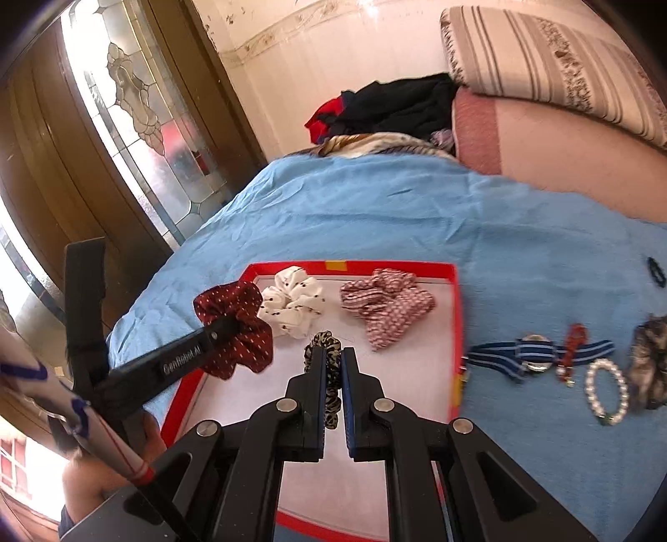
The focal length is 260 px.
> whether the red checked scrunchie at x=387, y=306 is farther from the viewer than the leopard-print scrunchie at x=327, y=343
Yes
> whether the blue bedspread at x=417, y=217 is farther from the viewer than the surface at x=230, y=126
No
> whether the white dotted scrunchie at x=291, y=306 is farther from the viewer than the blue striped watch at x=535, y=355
Yes
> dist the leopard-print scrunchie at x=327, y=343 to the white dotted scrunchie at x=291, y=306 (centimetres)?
Close to 13.8 cm.
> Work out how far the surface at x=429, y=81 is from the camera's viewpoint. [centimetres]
48.2 cm or so.
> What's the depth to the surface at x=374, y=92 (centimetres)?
I'd estimate 55.8 cm.
